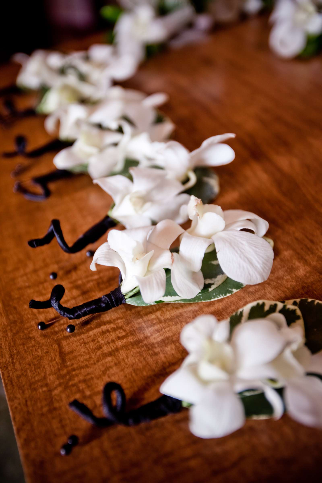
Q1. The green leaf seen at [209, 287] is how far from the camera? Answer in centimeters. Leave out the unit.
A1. 25.6

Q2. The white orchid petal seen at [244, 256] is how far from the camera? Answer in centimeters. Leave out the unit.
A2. 24.4

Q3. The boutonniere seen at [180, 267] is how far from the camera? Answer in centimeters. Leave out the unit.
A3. 25.0

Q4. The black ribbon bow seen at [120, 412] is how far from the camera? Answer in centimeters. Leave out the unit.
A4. 22.4

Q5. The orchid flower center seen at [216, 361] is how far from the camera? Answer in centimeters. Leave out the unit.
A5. 20.7

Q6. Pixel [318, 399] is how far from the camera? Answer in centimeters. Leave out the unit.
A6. 20.1

